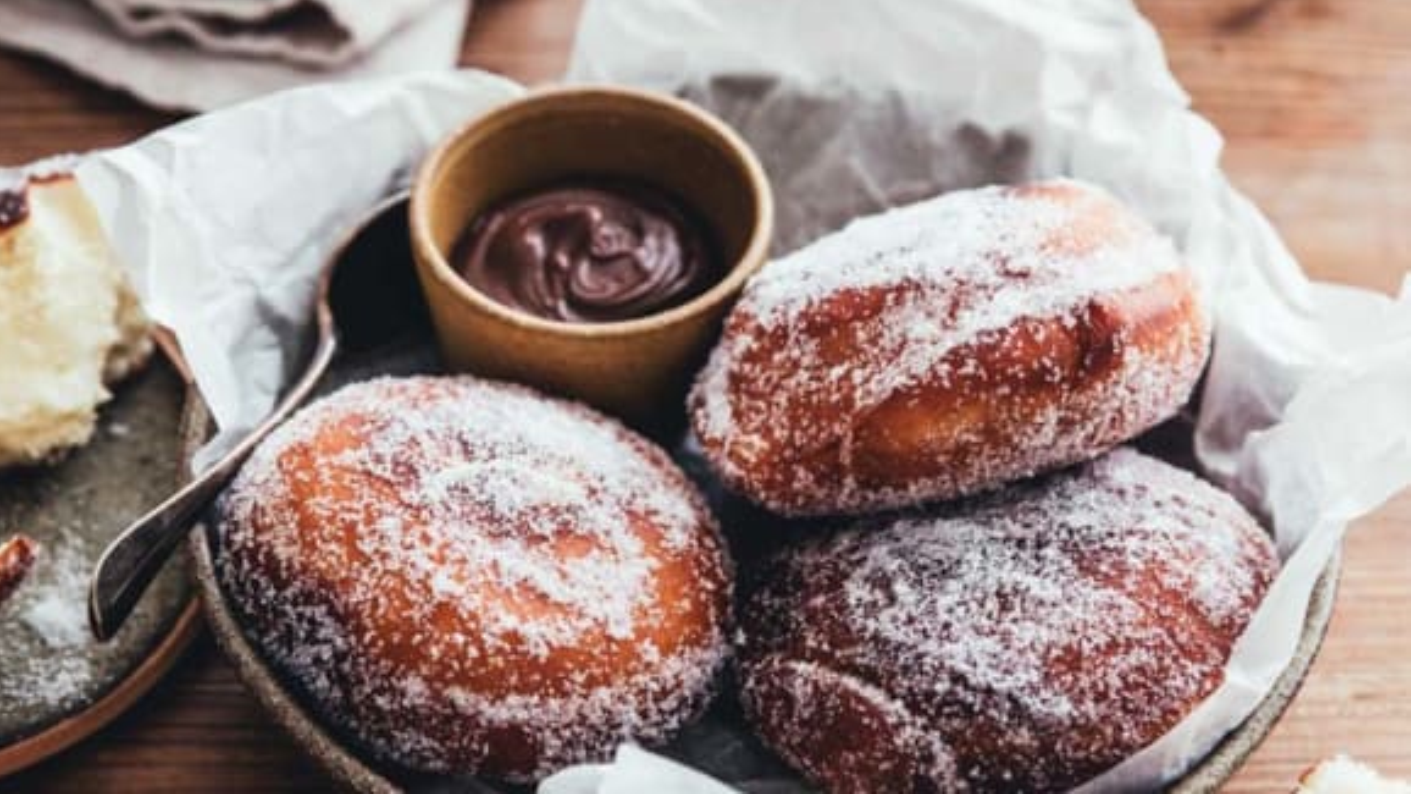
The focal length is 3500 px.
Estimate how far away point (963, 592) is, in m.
0.562
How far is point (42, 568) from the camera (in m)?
0.621
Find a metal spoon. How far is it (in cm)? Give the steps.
Pixel: (342, 323)
Opposite edges: (89, 621), (406, 191)
Span in the image = √((406 − 89)² + (621 − 191)²) = 534 px
Actual span ≈ 9.7 cm
Distance from the camera = focal length × actual span / span in the image = 3500 × 9.7 / 534 = 63.6 cm
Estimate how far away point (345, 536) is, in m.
0.564
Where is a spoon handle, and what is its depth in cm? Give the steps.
Pixel: (184, 511)
Opposite edges: (89, 624), (335, 335)
Span in the image = √((335 − 89)² + (624 − 335)²) = 380 px
Actual span ≈ 6.3 cm
Distance from the camera = focal length × actual span / span in the image = 3500 × 6.3 / 380 = 58.0 cm
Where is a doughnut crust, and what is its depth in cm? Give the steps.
Pixel: (950, 353)
Opposite edges: (692, 421), (1194, 284)
Span in the image = √((1194 − 692)² + (421 − 284)²) = 520 px
Actual span ≈ 8.6 cm
Distance from the camera = focal length × actual span / span in the image = 3500 × 8.6 / 520 = 57.9 cm
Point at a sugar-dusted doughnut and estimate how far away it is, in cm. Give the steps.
Pixel: (477, 577)
Opposite edges: (223, 509), (726, 641)
Span in the image = √((726 − 223)² + (641 − 509)²) = 520 px
Actual span ≈ 8.4 cm
Distance from the camera = focal length × actual span / span in the image = 3500 × 8.4 / 520 = 56.5 cm
